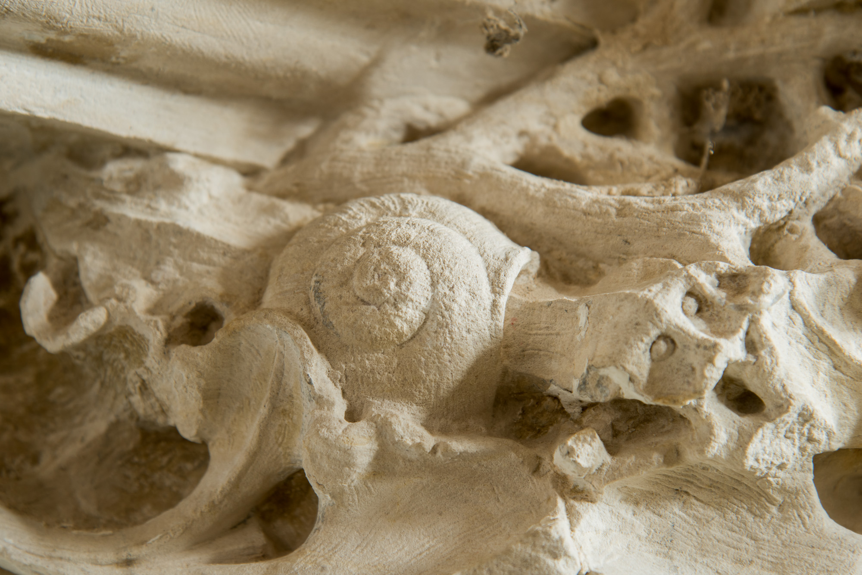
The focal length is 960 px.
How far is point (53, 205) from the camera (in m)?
0.161
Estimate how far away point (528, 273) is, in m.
0.140
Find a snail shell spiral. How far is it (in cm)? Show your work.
Location: (402, 299)
Edge pixels: (288, 243), (498, 346)
Size in pixels = √((498 − 288)² + (346 − 243)²) = 234 px
True size ≈ 3.2 cm
Distance from the camera = focal length × true size ÷ size in pixels = 960 × 3.2 ÷ 234 = 13.1 cm
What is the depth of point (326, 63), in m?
0.164
